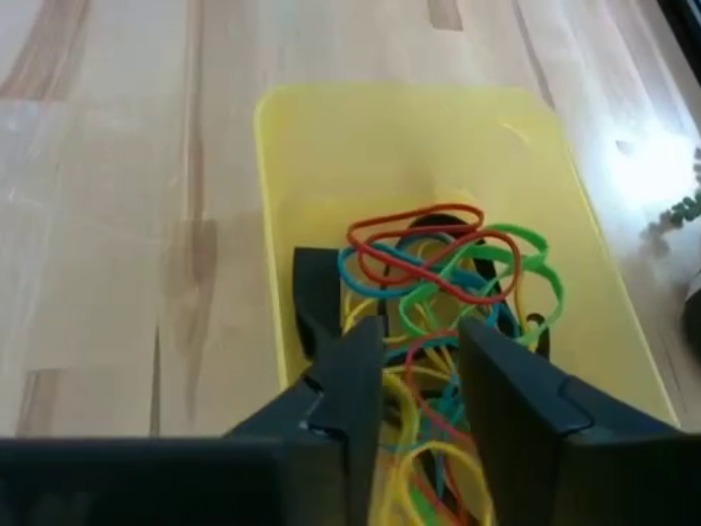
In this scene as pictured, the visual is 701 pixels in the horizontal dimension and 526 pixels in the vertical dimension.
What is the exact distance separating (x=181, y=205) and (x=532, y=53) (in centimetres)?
24.7

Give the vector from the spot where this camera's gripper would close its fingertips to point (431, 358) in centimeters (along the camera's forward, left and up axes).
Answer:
(7.5, -1.3, -1.9)

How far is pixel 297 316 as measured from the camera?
0.19m

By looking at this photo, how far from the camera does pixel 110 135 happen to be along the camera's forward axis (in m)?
0.23

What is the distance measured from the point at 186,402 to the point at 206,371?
0.01 meters

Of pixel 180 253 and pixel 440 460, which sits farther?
pixel 180 253

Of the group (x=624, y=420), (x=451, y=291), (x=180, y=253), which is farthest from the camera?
(x=180, y=253)

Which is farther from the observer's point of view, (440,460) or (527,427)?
(440,460)

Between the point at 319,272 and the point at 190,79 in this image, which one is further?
the point at 190,79

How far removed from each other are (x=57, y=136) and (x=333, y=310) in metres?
0.15

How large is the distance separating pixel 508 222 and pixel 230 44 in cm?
18.2

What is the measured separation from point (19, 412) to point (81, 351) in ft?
0.09

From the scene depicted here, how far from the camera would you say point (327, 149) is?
8.13 inches

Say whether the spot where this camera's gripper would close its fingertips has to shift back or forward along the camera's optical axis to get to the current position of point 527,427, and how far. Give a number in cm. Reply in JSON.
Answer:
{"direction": "back", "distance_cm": 3.8}

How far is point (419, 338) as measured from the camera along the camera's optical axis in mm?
184

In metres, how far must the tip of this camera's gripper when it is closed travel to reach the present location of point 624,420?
0.05

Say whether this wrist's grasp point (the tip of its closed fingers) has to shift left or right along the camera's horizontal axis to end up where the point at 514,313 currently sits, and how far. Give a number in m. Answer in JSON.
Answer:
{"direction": "right", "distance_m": 0.047}

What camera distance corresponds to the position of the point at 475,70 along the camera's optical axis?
295mm

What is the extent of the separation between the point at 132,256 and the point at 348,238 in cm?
9.3

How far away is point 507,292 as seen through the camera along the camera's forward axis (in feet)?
0.62

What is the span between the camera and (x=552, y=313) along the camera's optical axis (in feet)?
0.61

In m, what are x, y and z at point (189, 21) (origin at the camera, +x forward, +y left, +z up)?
(0.272, 0.090, 0.136)

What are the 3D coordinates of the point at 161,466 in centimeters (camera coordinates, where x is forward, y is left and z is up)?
(3.5, 1.3, -1.4)

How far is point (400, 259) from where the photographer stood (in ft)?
0.67

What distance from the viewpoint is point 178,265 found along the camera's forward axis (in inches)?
8.37

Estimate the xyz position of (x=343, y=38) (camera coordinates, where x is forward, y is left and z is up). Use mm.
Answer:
(287, 4, 135)

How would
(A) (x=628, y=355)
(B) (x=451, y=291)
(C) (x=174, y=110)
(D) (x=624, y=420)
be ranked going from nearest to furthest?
(D) (x=624, y=420)
(A) (x=628, y=355)
(B) (x=451, y=291)
(C) (x=174, y=110)
